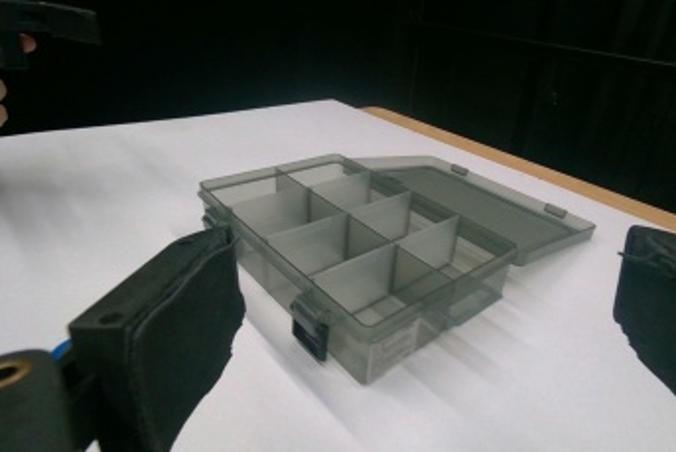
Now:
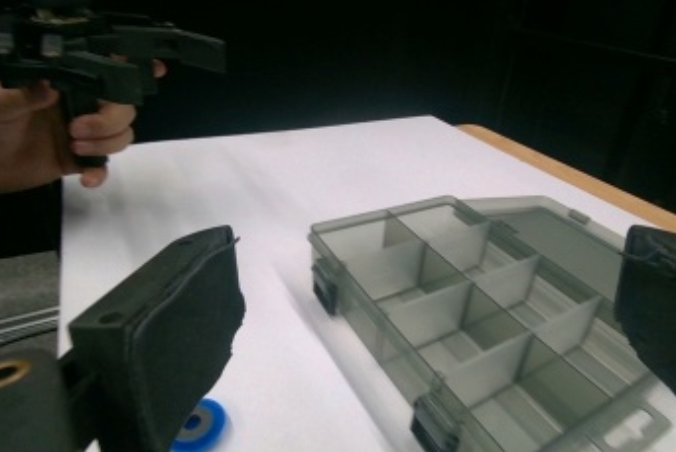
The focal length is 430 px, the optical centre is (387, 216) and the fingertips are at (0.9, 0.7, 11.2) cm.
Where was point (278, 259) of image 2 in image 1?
[175, 223]
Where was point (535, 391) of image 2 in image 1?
[404, 297]
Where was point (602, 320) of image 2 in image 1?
[465, 239]
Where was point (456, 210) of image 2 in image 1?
[344, 167]
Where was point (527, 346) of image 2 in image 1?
[393, 257]
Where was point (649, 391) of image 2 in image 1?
[487, 277]
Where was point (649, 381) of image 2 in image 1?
[486, 269]
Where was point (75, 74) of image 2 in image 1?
out of view
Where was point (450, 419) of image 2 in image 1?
[318, 310]
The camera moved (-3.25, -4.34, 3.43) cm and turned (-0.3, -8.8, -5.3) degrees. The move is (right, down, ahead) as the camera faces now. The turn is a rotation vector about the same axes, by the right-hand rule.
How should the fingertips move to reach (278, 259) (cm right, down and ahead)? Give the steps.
In image 1: (175, 223)
Lens distortion: small
With the camera's turn undone = (175, 223) rotated by (0.3, 8.8, 5.3) degrees = (252, 205)
Parallax in y = 205 - 259 = -54 px
Pixels from centre = 205 - 216 = -11 px
Depth = (focal length * move down - pixels from centre * move ahead) / parallax = (430 * (-4.34) - (-11) * 3.43) / (-54) = (-1866.2 - (-37.73)) / (-54) = -1828.47 / (-54) = 33.9 cm
Right of the camera = (x - centre x) * depth / focal length = (278 - 387) * 33.9 / 430 = -8.6 cm
Down from the camera = (y - centre y) * depth / focal length = (259 - 216) * 33.9 / 430 = 3.4 cm
From the fingertips = (right, down, depth) - fingertips = (-8.6, 3.4, 33.9) - (0.9, 0.7, 11.2) = (-9.5, 2.7, 22.7) cm
Between the fingers? no
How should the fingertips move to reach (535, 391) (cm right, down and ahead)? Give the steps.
In image 1: (404, 297)
Lens distortion: small
With the camera's turn undone = (404, 297) rotated by (0.3, 8.8, 5.3) degrees = (463, 300)
Parallax in y = 300 - 391 = -91 px
Pixels from centre = 300 - 216 = 84 px
Depth = (focal length * move down - pixels from centre * move ahead) / parallax = (430 * (-4.34) - 84 * 3.43) / (-91) = (-1866.2 - 288.12) / (-91) = -2154.32 / (-91) = 23.7 cm
Right of the camera = (x - centre x) * depth / focal length = (535 - 387) * 23.7 / 430 = 8.2 cm
Down from the camera = (y - centre y) * depth / focal length = (391 - 216) * 23.7 / 430 = 9.6 cm
From the fingertips = (right, down, depth) - fingertips = (8.2, 9.6, 23.7) - (0.9, 0.7, 11.2) = (7.3, 8.9, 12.5) cm
Between the fingers? no
